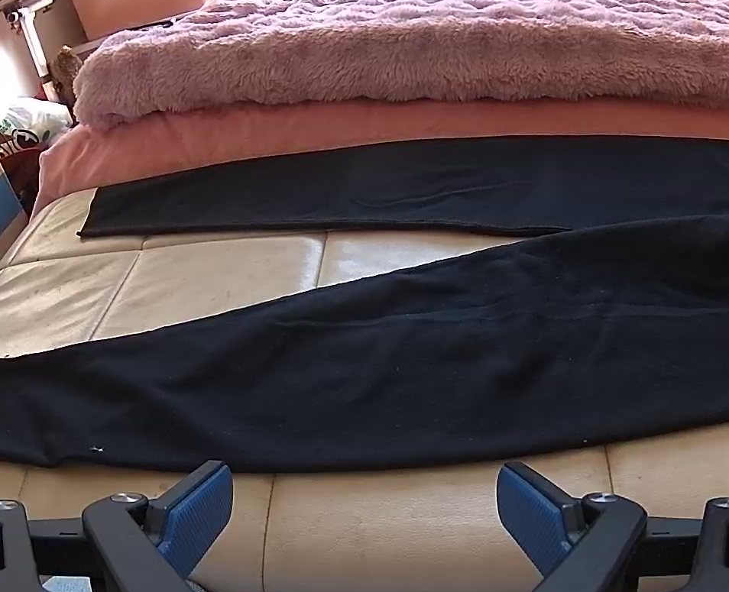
Operator: I need to know if pixel (x=701, y=360) is closer than 70 cm to the camera.
1: Yes
2: No
Robot: 1
Operator: What's the range from the camera to pixel (x=411, y=309)?
1: 41 cm
2: 15 cm
3: 25 cm
4: 9 cm
Robot: 1
Operator: Estimate the camera's range to pixel (x=567, y=404).
1: 18 cm
2: 33 cm
3: 62 cm
4: 9 cm
Robot: 2
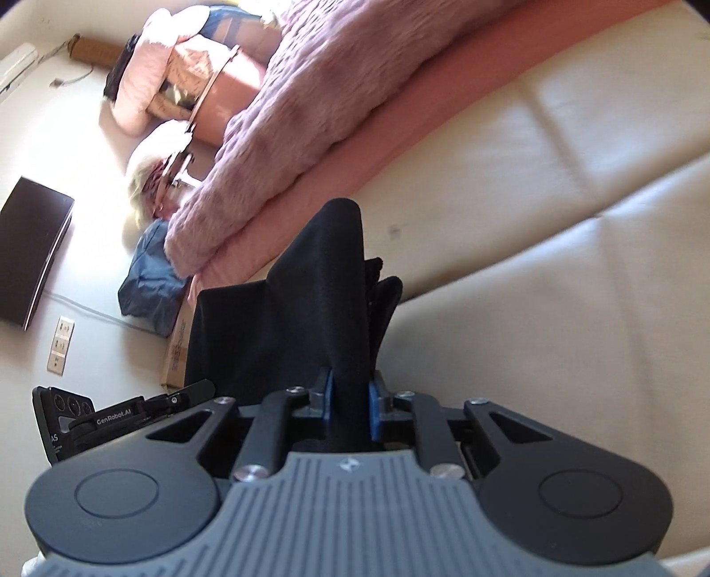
Operator: I need to know if pixel (x=163, y=139) is closer than 270 cm to the camera.
1: Yes
2: No
Robot: 1
Operator: What's the range from the camera to pixel (x=358, y=272)?
1: 22 cm
2: 13 cm
3: 36 cm
4: 61 cm
Robot: 2
Operator: Estimate the camera's range to pixel (x=520, y=73).
1: 19 cm
2: 155 cm
3: 39 cm
4: 78 cm
Robot: 1
